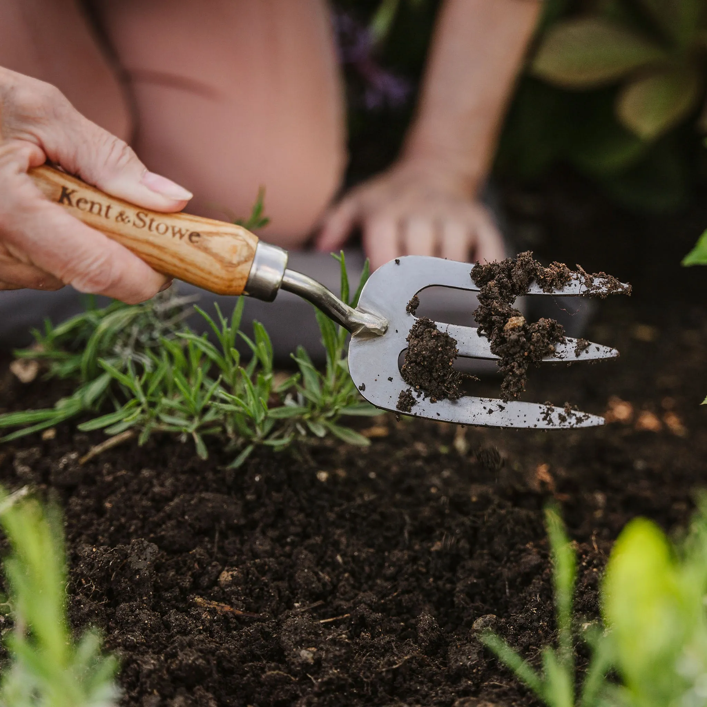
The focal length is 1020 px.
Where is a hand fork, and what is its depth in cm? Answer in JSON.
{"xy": [365, 323], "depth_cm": 49.4}
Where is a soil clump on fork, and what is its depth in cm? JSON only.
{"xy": [510, 319], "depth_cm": 48.9}
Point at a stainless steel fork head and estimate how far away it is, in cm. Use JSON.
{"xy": [469, 344], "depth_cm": 50.6}
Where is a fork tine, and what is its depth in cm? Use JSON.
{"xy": [504, 414], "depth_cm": 49.6}
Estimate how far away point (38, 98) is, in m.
0.47
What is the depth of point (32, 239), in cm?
46.6
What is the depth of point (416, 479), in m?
0.56
